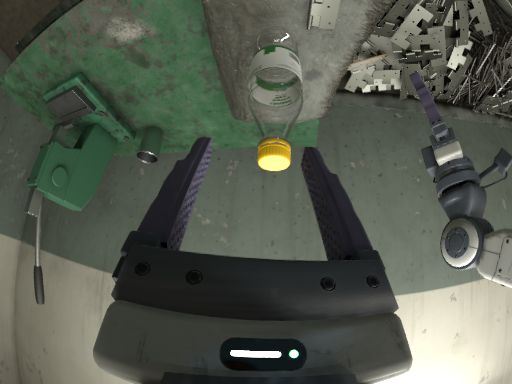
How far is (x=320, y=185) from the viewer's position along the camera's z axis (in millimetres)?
121

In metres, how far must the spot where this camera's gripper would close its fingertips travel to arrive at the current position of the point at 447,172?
0.25

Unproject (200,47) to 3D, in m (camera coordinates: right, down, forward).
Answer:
(-0.113, -0.294, 0.390)

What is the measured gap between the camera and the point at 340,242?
8.8cm

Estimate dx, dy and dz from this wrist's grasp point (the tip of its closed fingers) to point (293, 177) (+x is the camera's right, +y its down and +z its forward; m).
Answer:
(0.145, -0.027, 0.714)

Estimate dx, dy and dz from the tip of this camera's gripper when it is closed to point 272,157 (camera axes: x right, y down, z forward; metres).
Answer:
(0.014, -0.001, 0.037)

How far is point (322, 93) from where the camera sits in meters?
0.39

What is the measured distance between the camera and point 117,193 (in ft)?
3.27

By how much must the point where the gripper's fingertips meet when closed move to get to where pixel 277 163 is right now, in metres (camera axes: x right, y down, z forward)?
(0.019, 0.003, 0.047)

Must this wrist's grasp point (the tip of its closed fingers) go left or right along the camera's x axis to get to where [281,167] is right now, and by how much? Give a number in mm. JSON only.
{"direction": "right", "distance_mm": 24}

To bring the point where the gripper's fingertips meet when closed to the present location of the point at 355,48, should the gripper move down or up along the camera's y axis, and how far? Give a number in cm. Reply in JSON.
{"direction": "up", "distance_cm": 19.5}

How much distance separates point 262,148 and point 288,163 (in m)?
0.03

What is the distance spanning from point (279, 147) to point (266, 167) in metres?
0.03

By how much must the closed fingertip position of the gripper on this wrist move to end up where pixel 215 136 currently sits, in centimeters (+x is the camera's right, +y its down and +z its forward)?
(-12.8, -14.4, 52.7)

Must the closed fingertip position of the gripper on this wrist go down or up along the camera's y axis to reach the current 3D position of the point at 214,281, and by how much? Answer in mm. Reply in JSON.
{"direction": "down", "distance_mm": 53}

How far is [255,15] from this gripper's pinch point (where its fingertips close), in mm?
235

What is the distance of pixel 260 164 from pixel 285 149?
2.8cm

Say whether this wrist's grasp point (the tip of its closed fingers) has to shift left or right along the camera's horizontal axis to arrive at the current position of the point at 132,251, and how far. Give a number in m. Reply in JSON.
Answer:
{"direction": "left", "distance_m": 0.038}

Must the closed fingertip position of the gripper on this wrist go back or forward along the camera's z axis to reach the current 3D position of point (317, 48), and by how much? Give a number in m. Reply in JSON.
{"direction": "forward", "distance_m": 0.130}

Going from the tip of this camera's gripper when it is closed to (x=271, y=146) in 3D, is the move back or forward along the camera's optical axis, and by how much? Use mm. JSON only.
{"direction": "forward", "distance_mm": 38}
